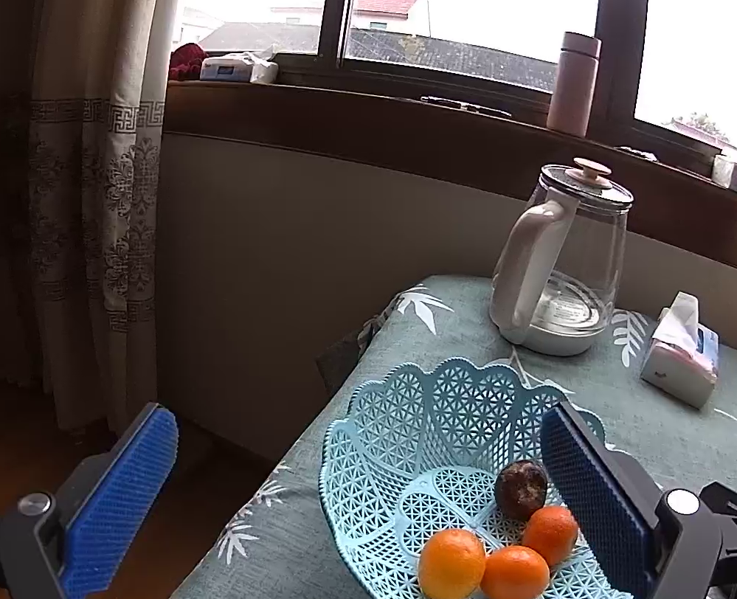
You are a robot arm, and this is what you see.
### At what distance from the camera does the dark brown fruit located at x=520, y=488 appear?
0.267 m

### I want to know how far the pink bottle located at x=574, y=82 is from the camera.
0.572 m

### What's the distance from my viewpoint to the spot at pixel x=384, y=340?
0.445 m

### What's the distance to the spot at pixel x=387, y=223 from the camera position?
0.742 m

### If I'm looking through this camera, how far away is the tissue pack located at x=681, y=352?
0.415 m

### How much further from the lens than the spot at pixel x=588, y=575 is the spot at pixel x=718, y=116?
0.394 m

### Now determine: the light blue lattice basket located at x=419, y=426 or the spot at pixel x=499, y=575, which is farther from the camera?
the light blue lattice basket located at x=419, y=426

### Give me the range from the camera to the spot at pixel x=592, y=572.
0.220 m

